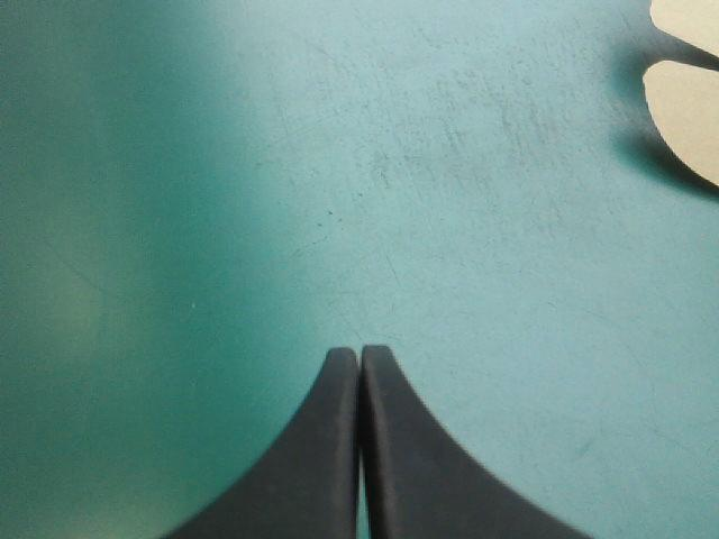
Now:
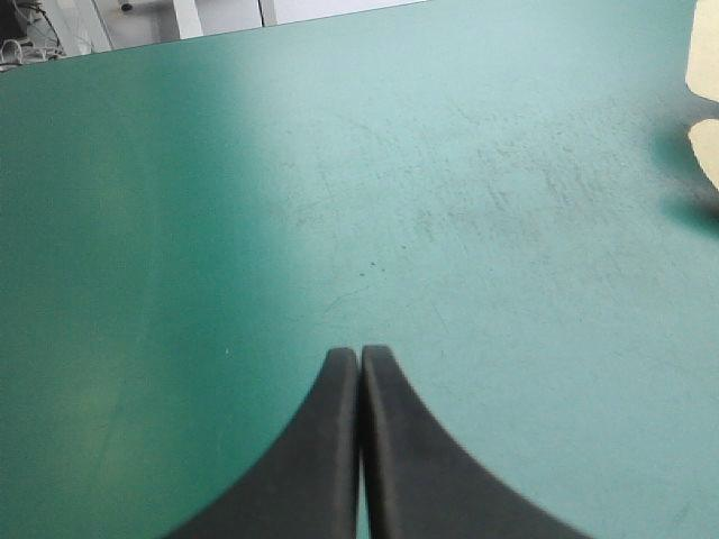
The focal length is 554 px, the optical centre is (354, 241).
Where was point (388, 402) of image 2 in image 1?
on the gripper
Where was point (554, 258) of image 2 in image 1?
[502, 207]
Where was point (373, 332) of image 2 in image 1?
[331, 285]
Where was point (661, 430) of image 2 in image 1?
[578, 375]
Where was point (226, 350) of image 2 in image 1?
[192, 304]
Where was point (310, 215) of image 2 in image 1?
[267, 156]
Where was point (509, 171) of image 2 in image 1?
[467, 107]
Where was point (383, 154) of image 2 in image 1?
[341, 84]
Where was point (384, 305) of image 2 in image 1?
[341, 257]
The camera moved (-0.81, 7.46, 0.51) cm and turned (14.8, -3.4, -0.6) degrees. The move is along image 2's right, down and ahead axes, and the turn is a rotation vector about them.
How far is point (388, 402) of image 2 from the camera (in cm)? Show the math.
In image 1: it moves with the camera, so can't triangulate
Depth by eye ≈ 9.1 cm
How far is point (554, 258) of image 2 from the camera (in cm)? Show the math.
In image 1: (502, 207)
Lens distortion: small
Corrected for the turn = (502, 207) rotated by (-14.8, 3.4, 0.6) degrees = (541, 354)
Shift in y = 354 - 258 = 96 px
Pixels from centre = 354 - 241 = 113 px
Depth = (focal length × move down - pixels from centre × move ahead) / shift = (554 × 7.46 - 113 × 0.51) / 96 = (4132.84 - 57.63) / 96 = 4075.21 / 96 = 42.5 cm
